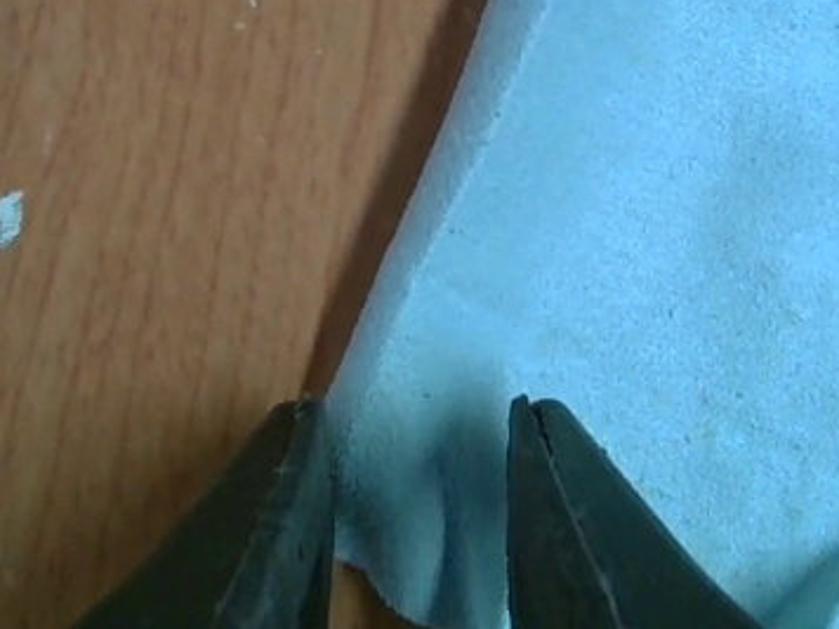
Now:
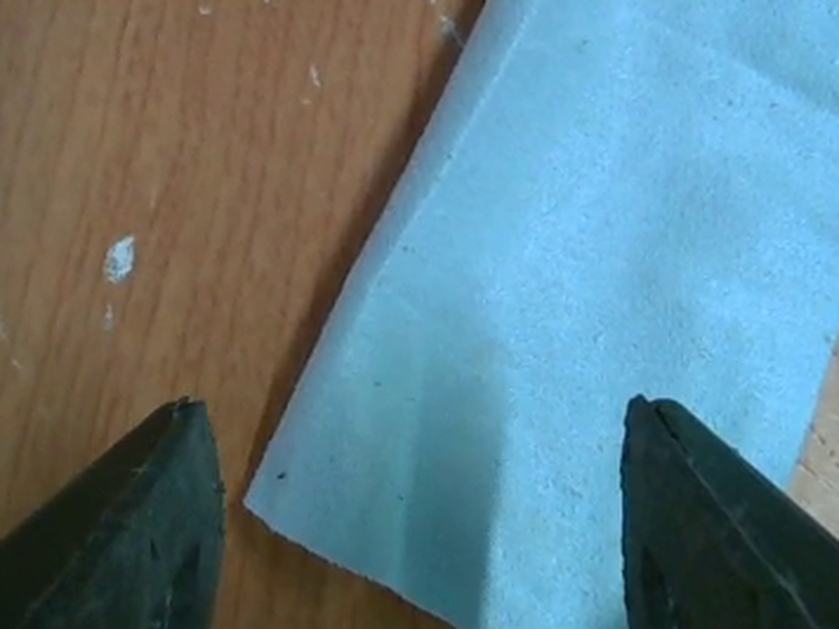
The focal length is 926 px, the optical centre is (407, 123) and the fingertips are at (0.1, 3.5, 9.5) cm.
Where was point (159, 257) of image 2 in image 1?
[55, 217]
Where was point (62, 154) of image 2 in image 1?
out of view
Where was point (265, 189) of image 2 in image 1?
[189, 133]
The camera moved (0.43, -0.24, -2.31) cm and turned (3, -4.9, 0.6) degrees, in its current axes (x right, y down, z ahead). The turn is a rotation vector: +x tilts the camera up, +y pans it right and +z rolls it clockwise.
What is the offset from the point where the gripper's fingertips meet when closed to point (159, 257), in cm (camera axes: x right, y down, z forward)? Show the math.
Same point in image 1: (55, 217)
Lens distortion: small
Without the rotation = (55, 217) rotated by (-3, 4.9, -0.6) degrees = (142, 266)
Parallax in x = 142 - 159 = -17 px
Pixels from centre = 142 - 407 = -265 px
Depth = (focal length * move right - pixels from centre * move ahead) / parallax = (926 * 0.43 - (-265) * (-2.31)) / (-17) = (398.18 - 612.15) / (-17) = -213.97 / (-17) = 12.6 cm
Right of the camera = (x - centre x) * depth / focal length = (159 - 407) * 12.6 / 926 = -3.4 cm
Down from the camera = (y - centre y) * depth / focal length = (257 - 123) * 12.6 / 926 = 1.8 cm
Offset = (right, down, depth) - fingertips = (-3.4, 1.8, 12.6) - (0.1, 3.5, 9.5) = (-3.5, -1.7, 3.1) cm
Between the fingers? no
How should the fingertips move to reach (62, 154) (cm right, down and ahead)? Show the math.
Same point in image 1: out of view, so can't triangulate
Depth by eye ≈ 12.9 cm
Right of the camera = (x - centre x) * depth / focal length = (62 - 407) * 12.9 / 926 = -4.8 cm
Down from the camera = (y - centre y) * depth / focal length = (154 - 123) * 12.9 / 926 = 0.4 cm
Offset = (right, down, depth) - fingertips = (-4.8, 0.4, 12.9) - (0.1, 3.5, 9.5) = (-4.9, -3.1, 3.4) cm
Between the fingers? no
